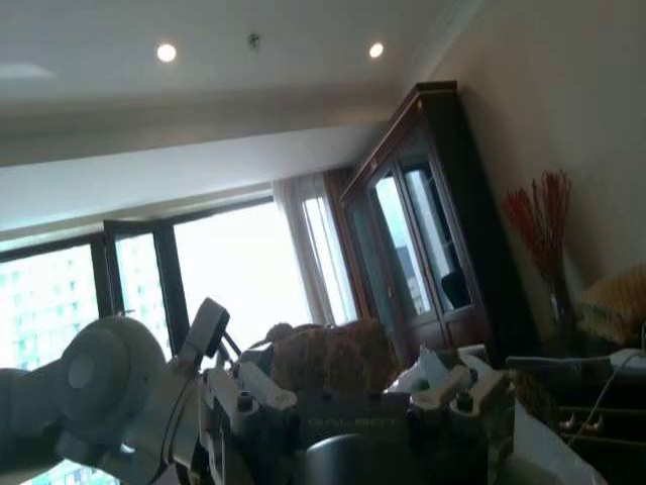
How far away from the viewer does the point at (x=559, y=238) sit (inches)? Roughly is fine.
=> 77
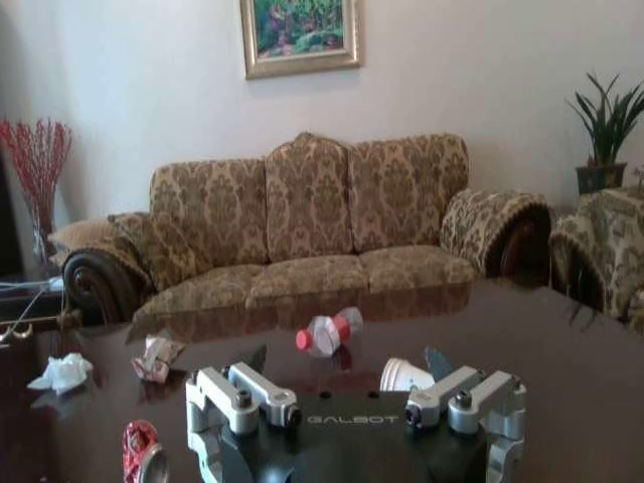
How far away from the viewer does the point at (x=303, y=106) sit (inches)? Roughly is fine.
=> 89
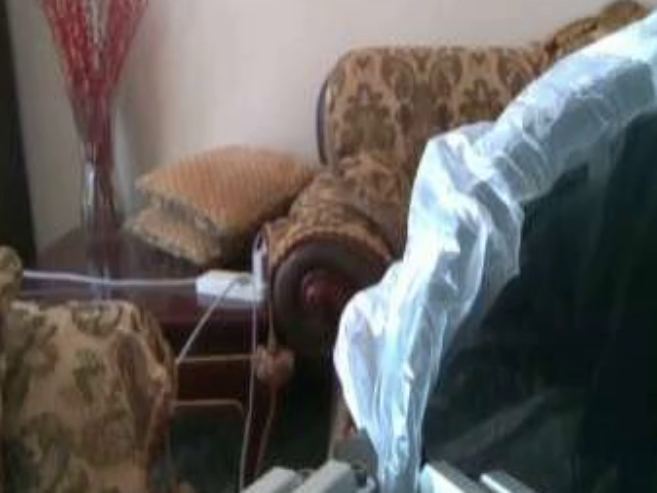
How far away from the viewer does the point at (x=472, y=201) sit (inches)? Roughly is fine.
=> 6
